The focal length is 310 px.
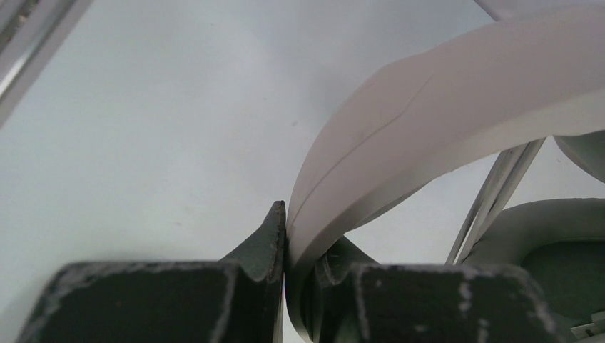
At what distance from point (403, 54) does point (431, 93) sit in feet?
0.66

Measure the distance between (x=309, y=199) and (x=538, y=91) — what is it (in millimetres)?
58

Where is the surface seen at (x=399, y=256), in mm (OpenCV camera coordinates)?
(82, 74, 266)

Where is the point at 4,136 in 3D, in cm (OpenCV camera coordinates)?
(-20.8, -2.5, 21.1)

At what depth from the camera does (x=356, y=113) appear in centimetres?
9.2

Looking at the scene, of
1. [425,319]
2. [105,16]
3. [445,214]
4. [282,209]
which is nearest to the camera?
[425,319]

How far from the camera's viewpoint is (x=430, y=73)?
0.254 ft

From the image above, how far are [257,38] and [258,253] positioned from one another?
0.633 ft

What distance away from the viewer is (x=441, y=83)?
7.3 centimetres

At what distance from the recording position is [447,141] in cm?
6.3

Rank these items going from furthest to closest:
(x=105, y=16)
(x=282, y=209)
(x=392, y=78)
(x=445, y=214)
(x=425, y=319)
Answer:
(x=445, y=214) → (x=105, y=16) → (x=282, y=209) → (x=392, y=78) → (x=425, y=319)

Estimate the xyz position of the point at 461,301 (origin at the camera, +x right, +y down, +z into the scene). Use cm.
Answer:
(1.6, 1.4, 3.2)

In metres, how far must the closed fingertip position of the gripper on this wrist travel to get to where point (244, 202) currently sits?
0.10

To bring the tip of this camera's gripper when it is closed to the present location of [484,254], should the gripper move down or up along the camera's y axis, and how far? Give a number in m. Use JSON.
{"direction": "down", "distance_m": 0.025}

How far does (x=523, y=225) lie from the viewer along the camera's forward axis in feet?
0.51

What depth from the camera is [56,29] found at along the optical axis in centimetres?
21.4

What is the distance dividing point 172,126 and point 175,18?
78 mm

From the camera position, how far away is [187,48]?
0.22 m

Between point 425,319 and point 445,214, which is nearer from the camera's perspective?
point 425,319

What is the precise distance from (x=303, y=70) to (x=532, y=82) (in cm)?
19.4

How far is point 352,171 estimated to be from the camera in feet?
0.26

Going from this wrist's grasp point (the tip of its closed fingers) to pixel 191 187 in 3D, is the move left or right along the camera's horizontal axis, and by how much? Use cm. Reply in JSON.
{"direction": "left", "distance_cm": 8.4}

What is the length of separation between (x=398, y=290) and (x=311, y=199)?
56mm

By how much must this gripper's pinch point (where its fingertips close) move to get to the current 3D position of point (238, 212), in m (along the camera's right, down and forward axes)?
(-0.049, 0.014, 0.091)

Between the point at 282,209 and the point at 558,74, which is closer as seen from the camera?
the point at 558,74

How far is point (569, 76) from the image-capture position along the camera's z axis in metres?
0.06

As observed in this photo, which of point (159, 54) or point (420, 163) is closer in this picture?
point (420, 163)
